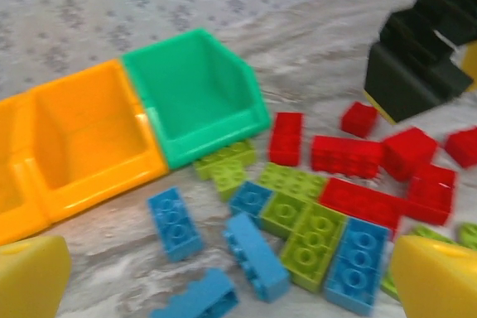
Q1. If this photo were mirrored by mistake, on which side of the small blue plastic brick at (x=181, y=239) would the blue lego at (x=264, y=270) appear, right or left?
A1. left

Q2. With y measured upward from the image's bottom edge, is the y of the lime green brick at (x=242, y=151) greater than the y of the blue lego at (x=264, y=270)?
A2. yes

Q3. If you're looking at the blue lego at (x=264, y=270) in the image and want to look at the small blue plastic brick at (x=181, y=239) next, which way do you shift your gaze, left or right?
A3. left

